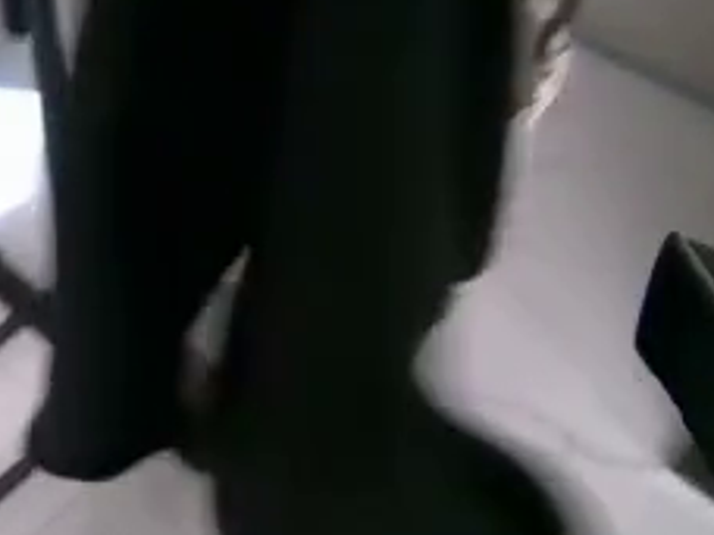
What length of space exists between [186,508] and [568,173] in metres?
0.674

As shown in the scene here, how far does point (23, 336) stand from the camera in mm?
1041

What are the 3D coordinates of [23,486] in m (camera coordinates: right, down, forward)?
(-0.321, 0.212, 0.937)

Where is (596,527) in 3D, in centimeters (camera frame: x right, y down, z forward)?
(22.6, 25.4, 103.8)

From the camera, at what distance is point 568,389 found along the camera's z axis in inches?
44.76

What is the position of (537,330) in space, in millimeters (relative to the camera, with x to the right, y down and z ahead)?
(192, 71, 1181)

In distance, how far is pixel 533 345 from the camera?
1164mm

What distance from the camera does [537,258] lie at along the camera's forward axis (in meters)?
1.247

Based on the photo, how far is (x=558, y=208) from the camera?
4.292 ft

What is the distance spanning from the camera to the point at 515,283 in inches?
47.97

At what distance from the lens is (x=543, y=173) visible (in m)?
1.344

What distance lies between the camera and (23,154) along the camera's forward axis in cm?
118.5

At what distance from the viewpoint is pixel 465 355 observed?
1.144m
